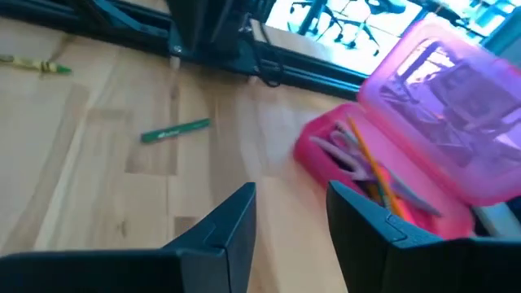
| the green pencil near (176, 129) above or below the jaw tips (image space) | Above. |
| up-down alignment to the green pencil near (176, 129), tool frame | Down 22 mm. |
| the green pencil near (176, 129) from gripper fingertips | 195 mm. |
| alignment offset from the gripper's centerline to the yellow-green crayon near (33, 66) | Left 235 mm, up 41 mm. |
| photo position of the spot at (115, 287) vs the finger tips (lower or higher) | Lower. |
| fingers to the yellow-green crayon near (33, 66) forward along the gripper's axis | 170 mm. |
